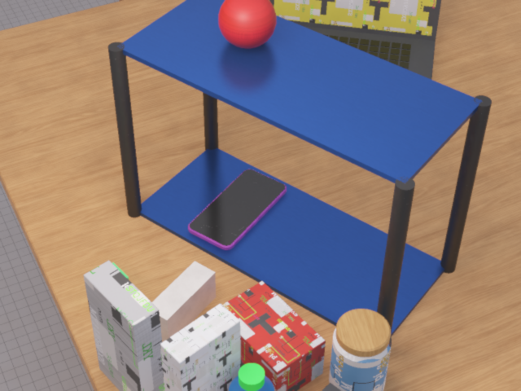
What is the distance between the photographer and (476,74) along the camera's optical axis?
1709 mm

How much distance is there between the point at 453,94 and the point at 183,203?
46.6cm

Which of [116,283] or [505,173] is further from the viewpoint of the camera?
[505,173]

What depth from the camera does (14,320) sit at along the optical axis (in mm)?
2109

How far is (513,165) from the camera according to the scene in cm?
153.4

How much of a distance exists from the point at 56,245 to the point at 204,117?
30.3cm

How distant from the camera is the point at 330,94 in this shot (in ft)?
3.859

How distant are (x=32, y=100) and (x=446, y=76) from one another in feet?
2.356

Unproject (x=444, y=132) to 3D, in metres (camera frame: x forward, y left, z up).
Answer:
(1.125, -0.214, 0.073)

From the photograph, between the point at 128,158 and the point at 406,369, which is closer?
the point at 406,369

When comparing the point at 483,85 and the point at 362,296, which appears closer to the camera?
the point at 362,296

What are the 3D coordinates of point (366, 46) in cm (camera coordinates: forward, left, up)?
(174.7, -19.2, 26.9)

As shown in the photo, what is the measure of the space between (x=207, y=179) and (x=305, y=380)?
0.400m

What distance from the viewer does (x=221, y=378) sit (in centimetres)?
112.5

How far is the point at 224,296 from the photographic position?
4.367 ft

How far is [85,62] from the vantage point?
1.725 meters

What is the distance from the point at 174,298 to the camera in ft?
4.140
